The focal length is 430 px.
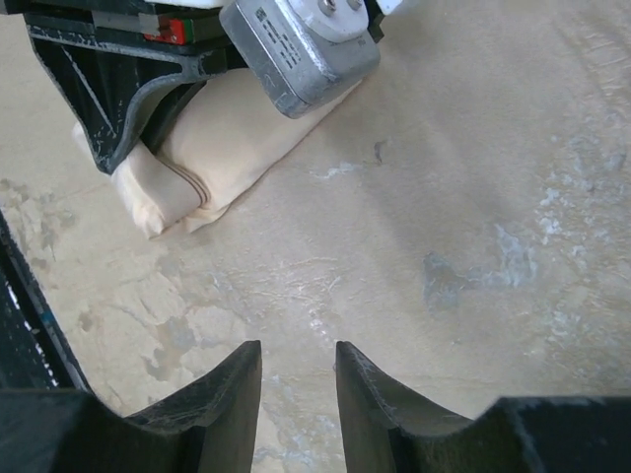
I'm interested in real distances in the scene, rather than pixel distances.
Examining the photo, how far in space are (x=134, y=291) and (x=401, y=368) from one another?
17.9 cm

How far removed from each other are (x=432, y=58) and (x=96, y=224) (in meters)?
0.236

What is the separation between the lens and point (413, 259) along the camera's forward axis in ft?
0.764

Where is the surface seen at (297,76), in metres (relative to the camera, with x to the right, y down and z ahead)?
(-0.006, -0.048, 0.129)

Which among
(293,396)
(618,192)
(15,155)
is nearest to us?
(618,192)

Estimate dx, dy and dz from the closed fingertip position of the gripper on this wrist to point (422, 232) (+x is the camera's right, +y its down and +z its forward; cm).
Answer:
(6.4, -4.0, 8.5)

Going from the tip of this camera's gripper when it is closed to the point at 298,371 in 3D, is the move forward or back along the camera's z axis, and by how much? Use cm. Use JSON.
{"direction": "forward", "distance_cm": 10.9}

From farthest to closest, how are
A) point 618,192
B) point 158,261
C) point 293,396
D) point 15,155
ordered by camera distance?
1. point 15,155
2. point 158,261
3. point 293,396
4. point 618,192

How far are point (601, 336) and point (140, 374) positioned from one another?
0.898 feet

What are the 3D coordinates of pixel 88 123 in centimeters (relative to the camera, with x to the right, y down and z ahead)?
(-12.1, -6.0, 22.3)

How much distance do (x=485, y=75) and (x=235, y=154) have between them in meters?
0.143

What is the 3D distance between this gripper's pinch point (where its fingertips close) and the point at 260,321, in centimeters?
11.8

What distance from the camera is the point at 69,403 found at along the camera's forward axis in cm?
3.6

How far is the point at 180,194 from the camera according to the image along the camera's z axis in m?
0.250

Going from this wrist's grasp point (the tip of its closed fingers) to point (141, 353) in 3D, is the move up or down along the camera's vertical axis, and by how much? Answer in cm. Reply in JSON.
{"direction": "down", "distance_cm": 4.1}

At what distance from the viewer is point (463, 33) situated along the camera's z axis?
22.0 centimetres

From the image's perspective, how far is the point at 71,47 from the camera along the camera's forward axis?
0.196 metres

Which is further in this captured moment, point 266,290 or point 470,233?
point 266,290

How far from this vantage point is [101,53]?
0.629 feet

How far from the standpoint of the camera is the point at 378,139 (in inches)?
9.22

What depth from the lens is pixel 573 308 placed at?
0.699ft

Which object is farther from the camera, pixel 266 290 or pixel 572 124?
pixel 266 290

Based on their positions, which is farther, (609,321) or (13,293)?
(13,293)

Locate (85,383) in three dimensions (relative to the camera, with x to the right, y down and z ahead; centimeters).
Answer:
(-16.6, 10.6, 30.0)

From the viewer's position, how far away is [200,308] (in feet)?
0.886

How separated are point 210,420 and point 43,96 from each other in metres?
0.310

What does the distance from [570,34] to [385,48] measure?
8.8 centimetres
